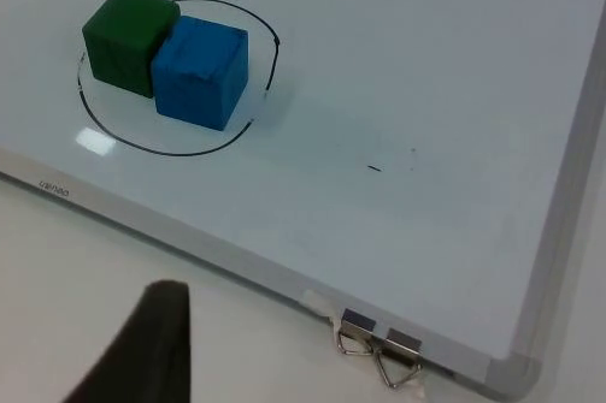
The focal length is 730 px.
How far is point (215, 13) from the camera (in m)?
0.564
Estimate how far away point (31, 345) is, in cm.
39.8
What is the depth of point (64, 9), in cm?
57.6
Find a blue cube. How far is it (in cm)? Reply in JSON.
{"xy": [200, 71], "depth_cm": 45.3}
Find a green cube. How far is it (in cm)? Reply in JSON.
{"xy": [127, 40], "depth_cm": 47.7}
